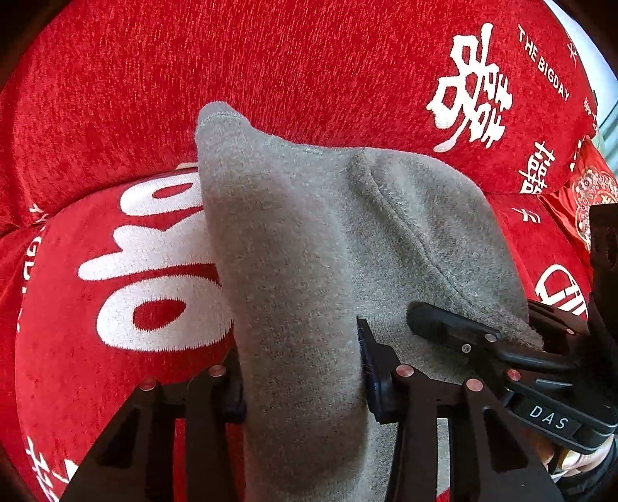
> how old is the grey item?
Can't tell its age from a photo.
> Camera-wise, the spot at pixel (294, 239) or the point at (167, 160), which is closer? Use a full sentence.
In this photo, of the spot at pixel (294, 239) and the point at (167, 160), the one closer to the camera is the spot at pixel (294, 239).
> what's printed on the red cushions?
white lettering and Chinese characters
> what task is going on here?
picking up or handling grey fabric
